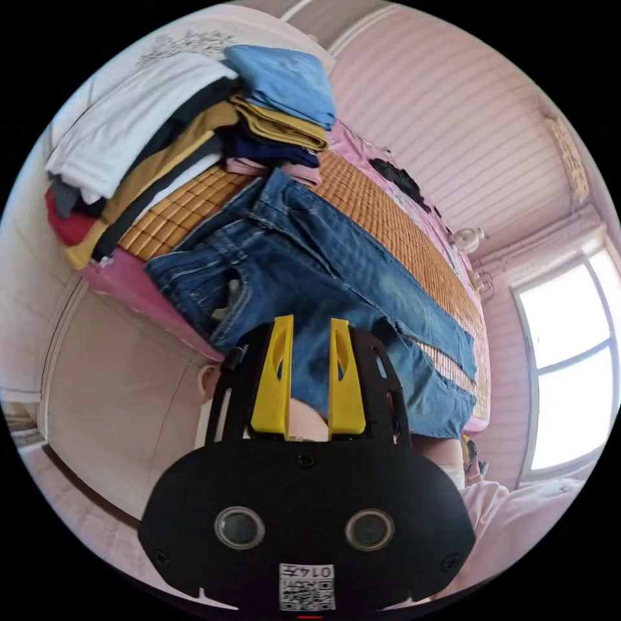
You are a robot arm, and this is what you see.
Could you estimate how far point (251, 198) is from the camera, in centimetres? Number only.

33.6

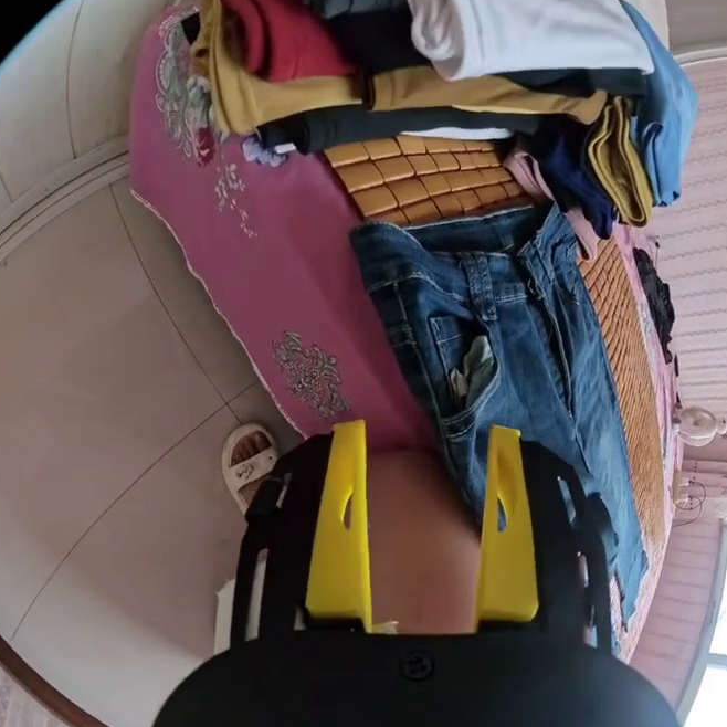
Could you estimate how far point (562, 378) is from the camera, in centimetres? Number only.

33.7

